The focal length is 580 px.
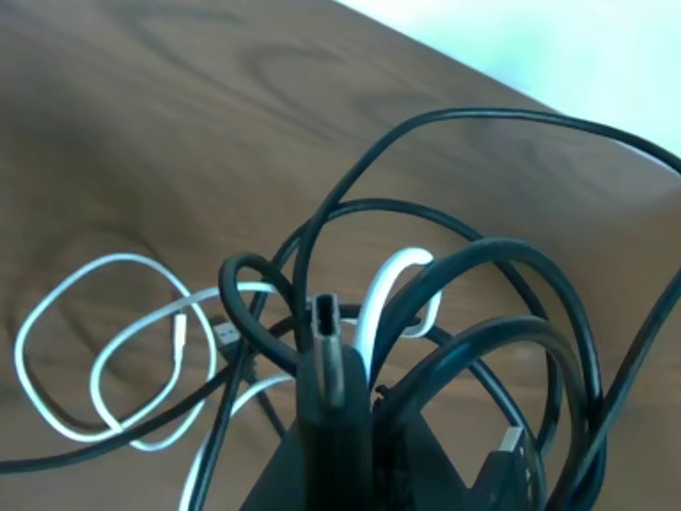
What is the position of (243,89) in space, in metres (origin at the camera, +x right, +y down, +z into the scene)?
(-0.069, -0.119, 0.411)

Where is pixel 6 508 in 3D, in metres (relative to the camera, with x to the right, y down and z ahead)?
(-0.144, 0.109, 0.256)

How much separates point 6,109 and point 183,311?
0.468ft

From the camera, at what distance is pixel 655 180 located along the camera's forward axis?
0.82 m

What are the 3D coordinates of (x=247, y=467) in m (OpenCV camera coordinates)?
(-0.051, 0.117, 0.324)

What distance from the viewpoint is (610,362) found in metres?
0.58

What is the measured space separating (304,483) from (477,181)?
19.93 inches

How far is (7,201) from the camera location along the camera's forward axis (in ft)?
0.97

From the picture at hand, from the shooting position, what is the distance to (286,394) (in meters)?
0.35

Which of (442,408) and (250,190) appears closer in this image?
(250,190)

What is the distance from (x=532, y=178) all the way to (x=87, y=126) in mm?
447

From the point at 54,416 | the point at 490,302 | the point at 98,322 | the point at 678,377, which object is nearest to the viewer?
the point at 54,416

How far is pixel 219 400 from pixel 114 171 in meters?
0.14

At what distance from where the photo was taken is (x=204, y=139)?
378 mm

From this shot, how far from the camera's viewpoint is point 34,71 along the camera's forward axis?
325 mm

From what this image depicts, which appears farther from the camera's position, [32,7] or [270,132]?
[270,132]

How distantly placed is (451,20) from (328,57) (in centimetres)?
14.4

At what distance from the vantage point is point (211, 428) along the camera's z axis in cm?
31.1

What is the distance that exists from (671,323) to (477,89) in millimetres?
380

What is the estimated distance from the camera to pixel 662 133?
29.66 inches

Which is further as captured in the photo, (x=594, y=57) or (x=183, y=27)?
(x=594, y=57)

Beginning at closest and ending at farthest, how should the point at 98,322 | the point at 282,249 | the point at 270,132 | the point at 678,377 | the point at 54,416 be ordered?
1. the point at 54,416
2. the point at 98,322
3. the point at 282,249
4. the point at 270,132
5. the point at 678,377

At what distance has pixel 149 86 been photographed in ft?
1.20
